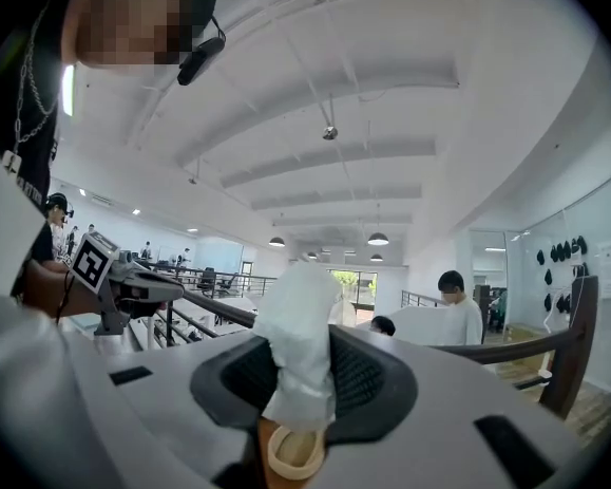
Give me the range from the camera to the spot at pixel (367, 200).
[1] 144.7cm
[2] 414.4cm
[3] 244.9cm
[2] 414.4cm
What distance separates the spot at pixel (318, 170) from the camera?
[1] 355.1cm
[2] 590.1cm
[1] 355.1cm
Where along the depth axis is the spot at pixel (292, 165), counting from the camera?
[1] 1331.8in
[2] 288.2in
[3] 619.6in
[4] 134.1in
[4] 134.1in
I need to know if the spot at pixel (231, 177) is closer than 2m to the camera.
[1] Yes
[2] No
[2] No
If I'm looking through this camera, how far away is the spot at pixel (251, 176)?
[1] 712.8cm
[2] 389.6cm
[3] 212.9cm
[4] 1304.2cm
[2] 389.6cm
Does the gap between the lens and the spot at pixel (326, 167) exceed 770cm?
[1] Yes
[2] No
[2] No
